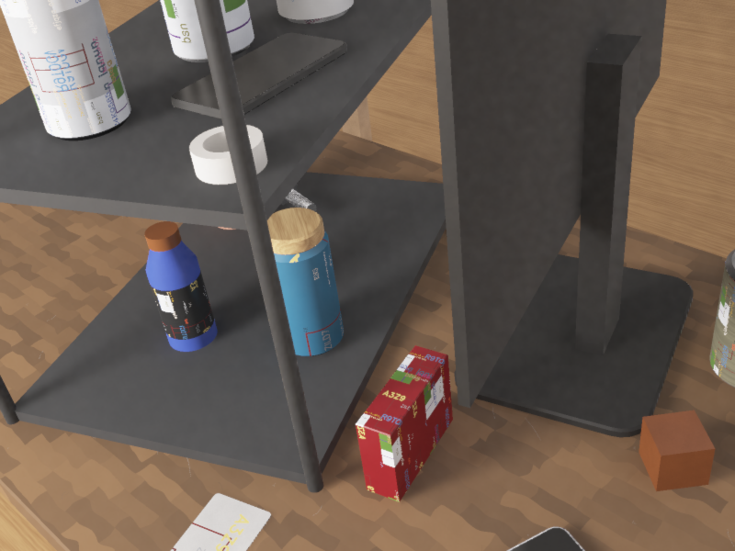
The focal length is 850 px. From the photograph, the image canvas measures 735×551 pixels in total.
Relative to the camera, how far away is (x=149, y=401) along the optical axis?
2.503 feet

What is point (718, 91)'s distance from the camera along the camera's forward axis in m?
2.653

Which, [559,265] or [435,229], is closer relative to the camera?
[559,265]

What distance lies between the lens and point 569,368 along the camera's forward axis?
74.0 cm

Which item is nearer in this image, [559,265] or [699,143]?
[559,265]

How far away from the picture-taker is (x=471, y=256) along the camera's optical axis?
47.1 cm

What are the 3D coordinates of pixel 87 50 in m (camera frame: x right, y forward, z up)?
(-0.201, 0.611, 0.162)

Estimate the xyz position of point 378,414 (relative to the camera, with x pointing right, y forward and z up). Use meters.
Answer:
(0.009, 0.630, -0.103)

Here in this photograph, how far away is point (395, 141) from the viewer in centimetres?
262.2

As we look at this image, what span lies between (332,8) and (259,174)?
11.22 inches

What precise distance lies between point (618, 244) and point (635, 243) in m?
0.197

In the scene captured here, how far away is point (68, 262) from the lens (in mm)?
989

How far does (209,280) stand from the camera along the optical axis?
35.66 inches

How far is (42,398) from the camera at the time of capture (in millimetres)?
783

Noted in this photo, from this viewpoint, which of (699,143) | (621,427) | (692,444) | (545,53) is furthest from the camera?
(699,143)

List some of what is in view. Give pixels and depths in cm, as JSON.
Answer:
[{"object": "monitor", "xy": [525, 195], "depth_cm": 53.7}, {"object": "bottle", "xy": [178, 288], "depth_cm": 77.1}, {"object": "jar", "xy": [307, 280], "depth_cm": 73.1}, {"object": "block", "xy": [676, 450], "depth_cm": 61.7}]

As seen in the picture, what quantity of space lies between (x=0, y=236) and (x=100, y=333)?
0.297 meters

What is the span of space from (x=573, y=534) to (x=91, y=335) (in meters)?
0.503
